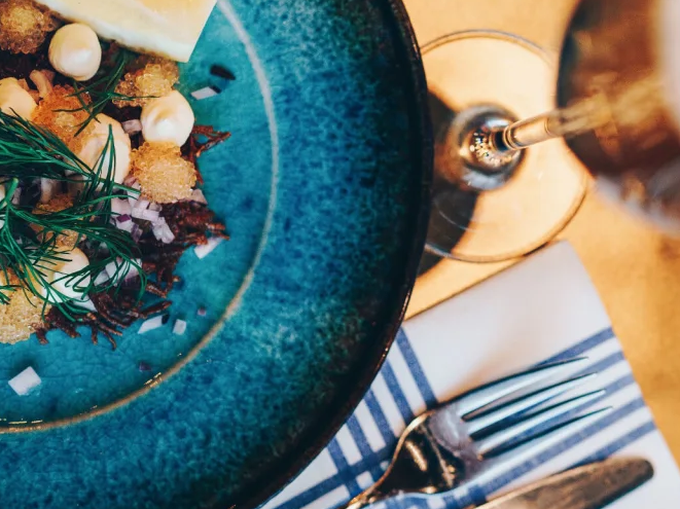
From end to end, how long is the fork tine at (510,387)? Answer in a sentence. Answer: I make the fork tine at (510,387) about 2 inches.
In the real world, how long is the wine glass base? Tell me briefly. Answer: Estimated 3 inches.
